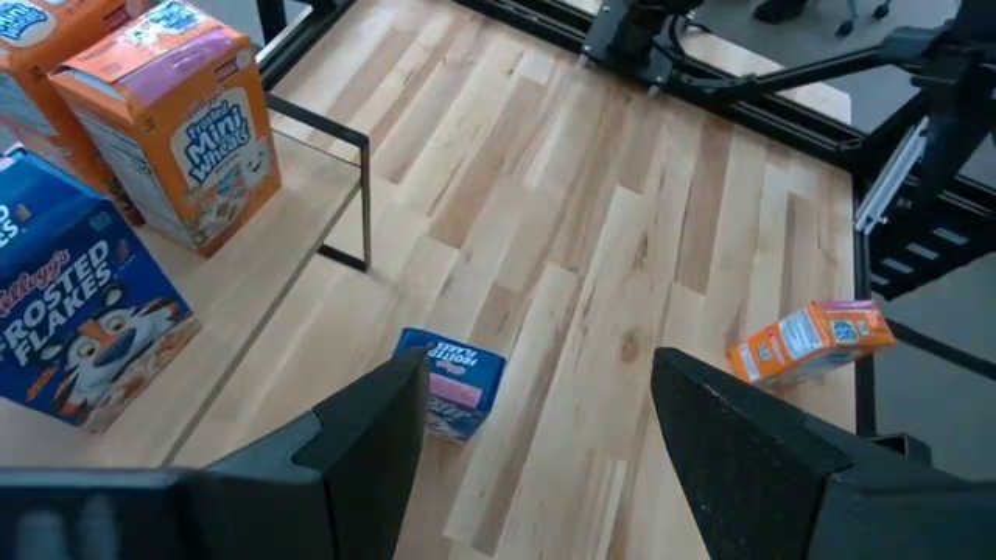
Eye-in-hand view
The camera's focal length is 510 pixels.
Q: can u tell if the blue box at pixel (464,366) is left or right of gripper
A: Left.
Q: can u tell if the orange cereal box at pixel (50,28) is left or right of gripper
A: Left.
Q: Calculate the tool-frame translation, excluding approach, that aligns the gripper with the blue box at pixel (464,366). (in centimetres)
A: The in-plane displacement from the gripper axis to the blue box at pixel (464,366) amounts to 3.5 centimetres to the left and 10.8 centimetres down.
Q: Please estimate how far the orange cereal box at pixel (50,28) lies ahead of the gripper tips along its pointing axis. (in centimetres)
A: Still 14.0 centimetres.
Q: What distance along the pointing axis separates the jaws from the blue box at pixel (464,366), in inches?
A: 7.7 inches from the fingertips.
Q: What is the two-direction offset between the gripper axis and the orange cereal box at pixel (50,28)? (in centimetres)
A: Move the gripper 20.3 centimetres to the left and 8.5 centimetres up.
